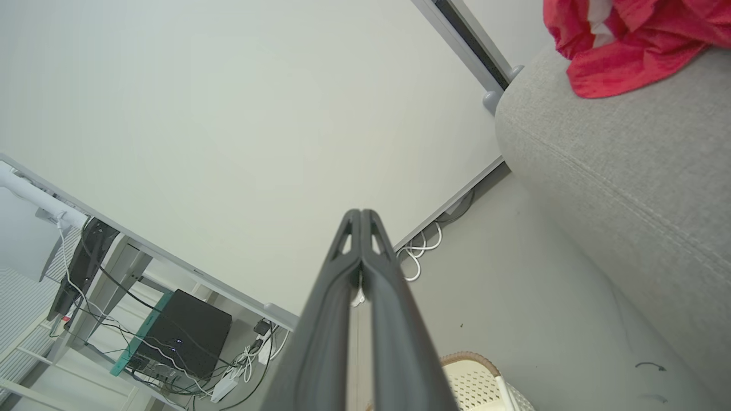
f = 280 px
Note to self: check how much farther point (x=242, y=93) is from the camera than point (x=645, y=205).
454 millimeters

Out of point (x=671, y=220) and the point located at (x=617, y=165), which is closer in?
Point (x=671, y=220)

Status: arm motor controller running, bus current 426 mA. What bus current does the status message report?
426 mA

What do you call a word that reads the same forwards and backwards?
A palindrome

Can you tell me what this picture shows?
A tilted view past a dark gripper shows a room with a large white board, grey upholstered furniture with red fabric on it, a woven basket on the floor, and a dark box among tangled cables.

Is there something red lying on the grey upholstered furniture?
Yes, a piece of red fabric is lying on it.

Under 4000 millimeters from the camera, the dark computer case located at (x=183, y=336)? Answer yes or no.
Yes

Camera-to-point (x=405, y=101) range?
672 millimeters

